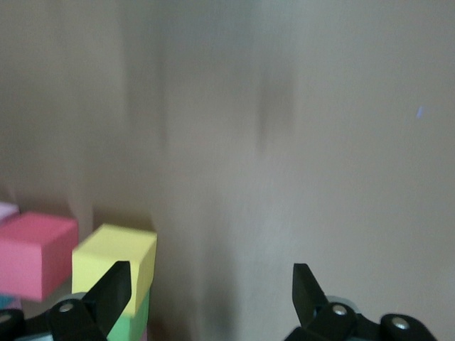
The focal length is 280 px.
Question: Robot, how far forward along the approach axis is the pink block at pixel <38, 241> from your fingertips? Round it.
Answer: 0.10 m.

